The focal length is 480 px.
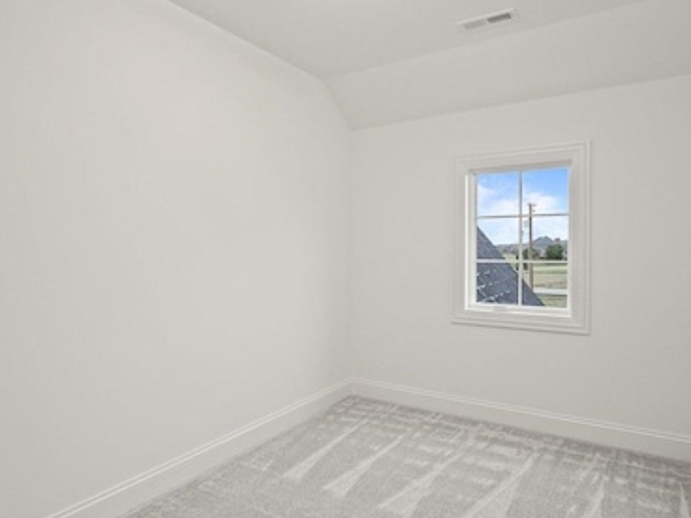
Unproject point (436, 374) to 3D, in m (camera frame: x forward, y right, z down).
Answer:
(4.01, 0.69, 0.92)

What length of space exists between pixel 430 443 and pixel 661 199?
2.13m

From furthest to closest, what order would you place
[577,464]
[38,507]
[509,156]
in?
[509,156], [577,464], [38,507]

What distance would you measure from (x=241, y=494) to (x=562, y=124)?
3160mm

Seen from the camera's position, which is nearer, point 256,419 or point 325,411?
point 256,419

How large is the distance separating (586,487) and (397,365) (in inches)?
63.3

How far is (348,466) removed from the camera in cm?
295

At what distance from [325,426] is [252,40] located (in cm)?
275

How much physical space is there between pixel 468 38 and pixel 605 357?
7.50ft

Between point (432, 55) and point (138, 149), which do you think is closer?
point (138, 149)

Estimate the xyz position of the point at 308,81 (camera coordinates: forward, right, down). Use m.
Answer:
(3.77, -0.31, -1.39)

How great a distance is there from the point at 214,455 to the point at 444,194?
2565mm

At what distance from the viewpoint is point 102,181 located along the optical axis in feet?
7.17

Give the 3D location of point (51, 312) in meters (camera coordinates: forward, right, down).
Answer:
(1.97, -1.30, 0.24)

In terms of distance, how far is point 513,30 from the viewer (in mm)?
3161

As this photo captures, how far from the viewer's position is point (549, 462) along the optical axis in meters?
3.15

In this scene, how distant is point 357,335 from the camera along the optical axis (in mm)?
4325

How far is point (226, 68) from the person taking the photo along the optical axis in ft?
9.69

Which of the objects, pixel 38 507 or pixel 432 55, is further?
pixel 432 55

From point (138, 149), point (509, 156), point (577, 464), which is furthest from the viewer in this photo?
point (509, 156)

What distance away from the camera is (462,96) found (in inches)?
147

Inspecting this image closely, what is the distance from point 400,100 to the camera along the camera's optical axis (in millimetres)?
3902

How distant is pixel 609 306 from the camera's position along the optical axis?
3.48 m
